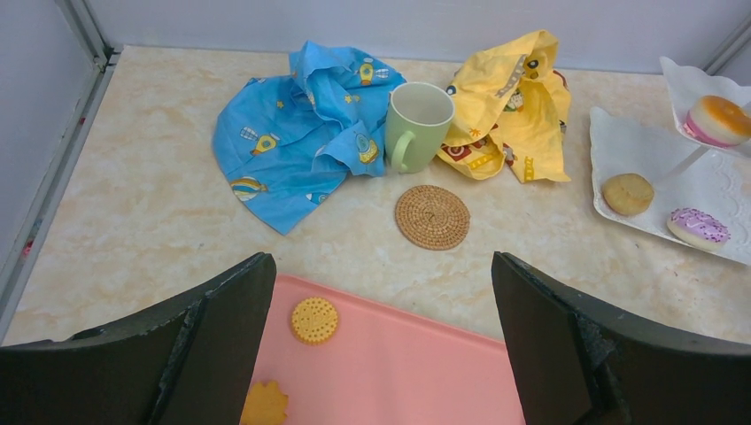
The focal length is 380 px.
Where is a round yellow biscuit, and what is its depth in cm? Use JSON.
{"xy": [313, 314], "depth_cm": 39.3}
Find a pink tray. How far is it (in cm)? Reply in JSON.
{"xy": [402, 369], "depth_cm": 38.3}
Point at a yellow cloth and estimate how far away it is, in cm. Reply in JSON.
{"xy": [509, 93], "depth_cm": 53.7}
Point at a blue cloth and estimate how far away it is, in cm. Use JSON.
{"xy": [298, 135], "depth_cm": 52.6}
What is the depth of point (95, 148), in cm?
48.5
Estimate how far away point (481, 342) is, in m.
0.409
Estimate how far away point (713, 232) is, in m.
0.492
